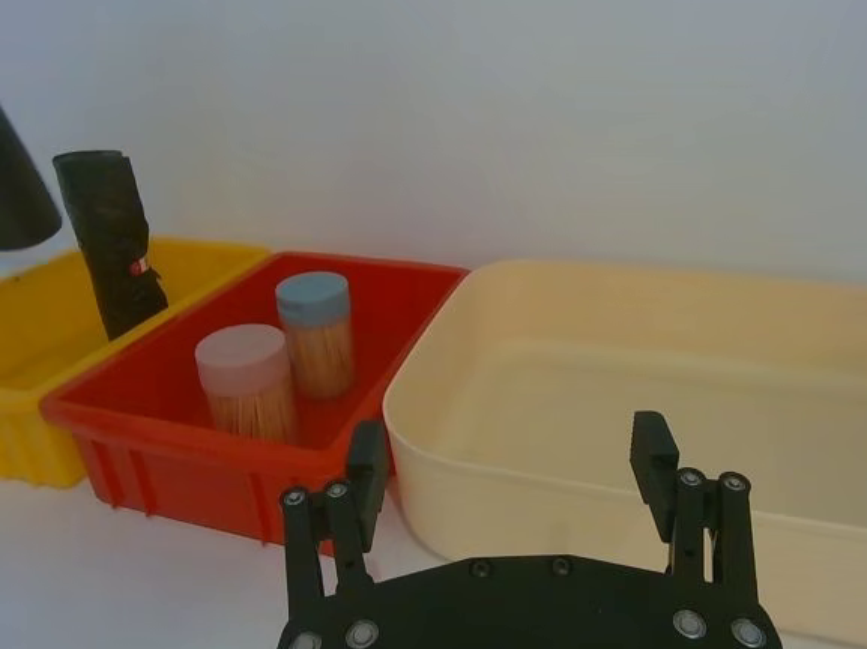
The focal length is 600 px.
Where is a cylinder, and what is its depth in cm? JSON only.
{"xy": [311, 299], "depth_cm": 39.7}
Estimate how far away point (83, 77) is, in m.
0.570
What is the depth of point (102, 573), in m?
0.301
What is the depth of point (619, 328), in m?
0.488
